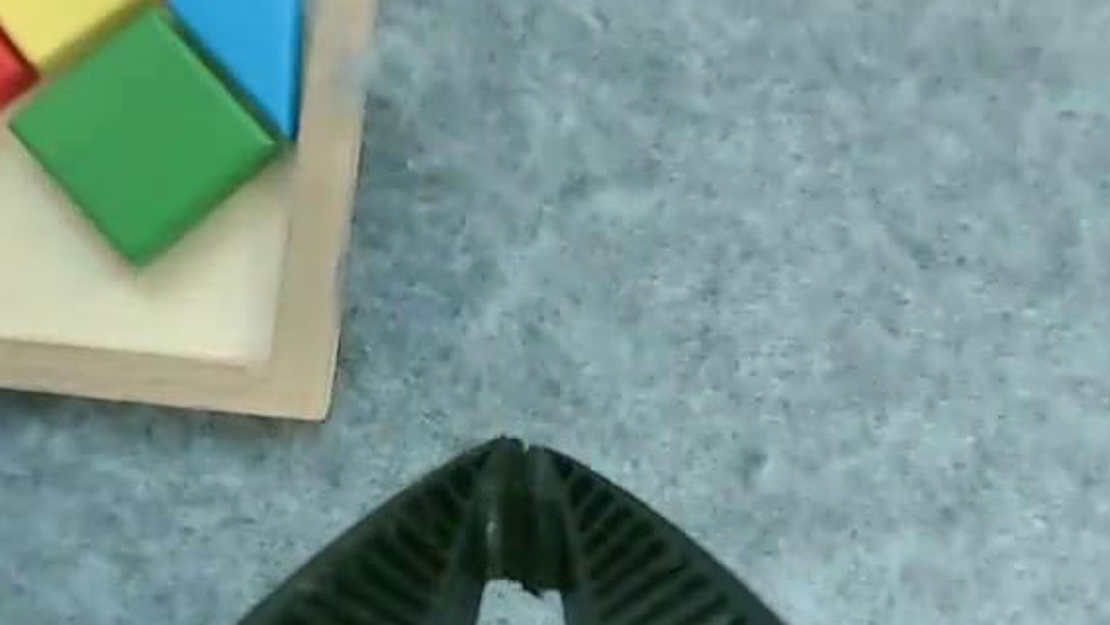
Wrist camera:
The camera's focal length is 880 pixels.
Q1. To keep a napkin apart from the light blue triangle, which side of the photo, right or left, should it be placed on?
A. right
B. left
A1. A

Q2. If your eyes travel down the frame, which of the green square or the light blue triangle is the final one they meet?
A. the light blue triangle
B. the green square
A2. B

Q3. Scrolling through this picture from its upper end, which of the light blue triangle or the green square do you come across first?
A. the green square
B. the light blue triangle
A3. B

